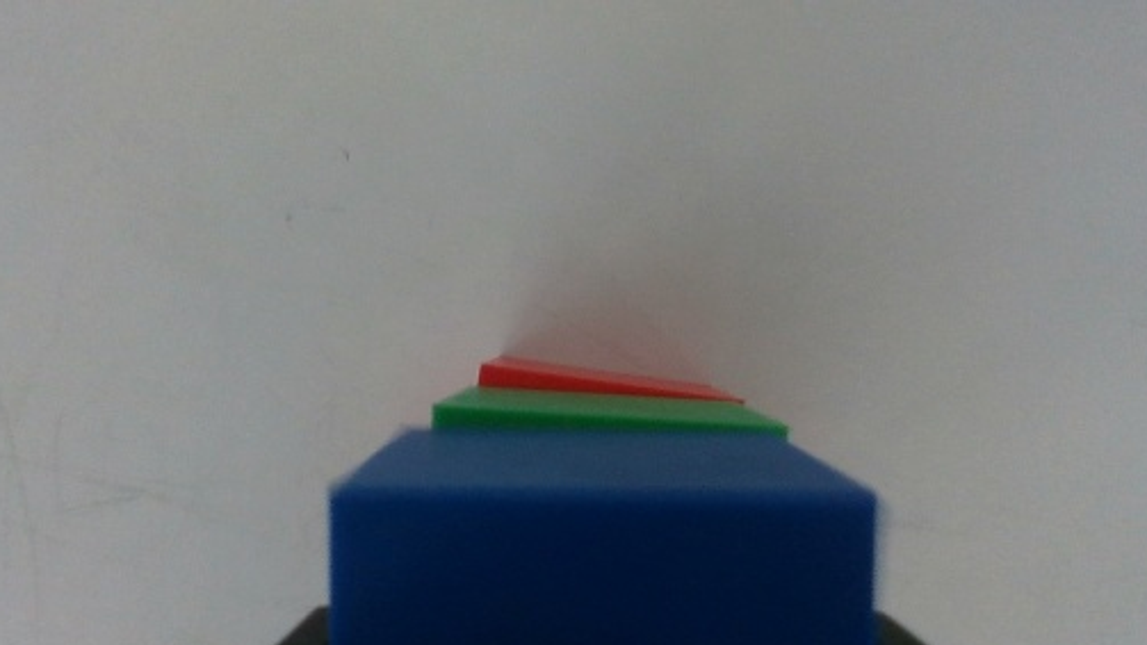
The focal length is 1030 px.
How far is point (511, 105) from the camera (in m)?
0.23
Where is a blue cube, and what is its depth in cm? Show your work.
Pixel: (605, 616)
Opposite edges: (331, 625), (872, 625)
Span in pixels = 872 - 331 = 541 px
Actual span ≈ 5.2 cm
Depth = focal length · actual span / span in pixels = 1030 · 5.2 / 541 = 9.9 cm
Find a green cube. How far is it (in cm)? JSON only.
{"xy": [607, 415], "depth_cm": 16.8}
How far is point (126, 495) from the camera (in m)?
0.24
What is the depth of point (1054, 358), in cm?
23.8
